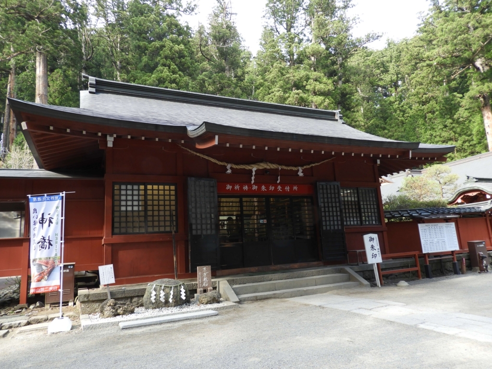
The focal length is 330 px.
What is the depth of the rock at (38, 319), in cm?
617.6
